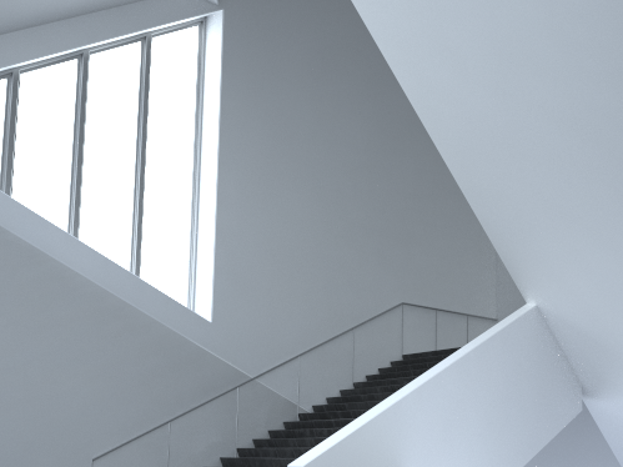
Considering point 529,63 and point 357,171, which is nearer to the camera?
point 529,63

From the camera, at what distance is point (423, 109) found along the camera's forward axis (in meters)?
14.4

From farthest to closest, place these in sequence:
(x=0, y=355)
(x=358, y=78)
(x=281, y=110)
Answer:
(x=358, y=78)
(x=281, y=110)
(x=0, y=355)

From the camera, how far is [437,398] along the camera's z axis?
549 inches

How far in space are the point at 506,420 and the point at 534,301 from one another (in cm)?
203

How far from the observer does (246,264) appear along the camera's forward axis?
20.4 meters

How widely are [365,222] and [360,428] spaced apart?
34.9ft

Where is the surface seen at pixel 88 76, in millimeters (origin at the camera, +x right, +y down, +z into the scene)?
(-3820, -2674, 19111)

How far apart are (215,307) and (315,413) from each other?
2.72 metres

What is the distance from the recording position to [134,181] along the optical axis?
1951 cm

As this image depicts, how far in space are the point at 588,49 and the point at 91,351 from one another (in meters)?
9.94

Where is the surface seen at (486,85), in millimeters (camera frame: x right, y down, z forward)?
(2029, -1713, 12893)

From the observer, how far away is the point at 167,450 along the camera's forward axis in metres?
18.6

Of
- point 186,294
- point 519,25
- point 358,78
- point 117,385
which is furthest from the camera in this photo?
point 358,78

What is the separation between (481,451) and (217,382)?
6216 millimetres

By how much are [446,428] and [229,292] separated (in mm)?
6902

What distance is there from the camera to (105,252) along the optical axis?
1894 centimetres

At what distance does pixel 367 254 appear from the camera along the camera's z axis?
74.7 ft

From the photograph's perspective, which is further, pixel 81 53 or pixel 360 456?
pixel 81 53

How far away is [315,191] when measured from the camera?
2191cm

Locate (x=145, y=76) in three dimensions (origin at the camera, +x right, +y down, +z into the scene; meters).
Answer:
(-2.96, -2.79, 19.92)

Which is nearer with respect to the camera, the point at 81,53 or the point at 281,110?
the point at 81,53

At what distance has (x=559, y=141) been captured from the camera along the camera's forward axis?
12.7 metres
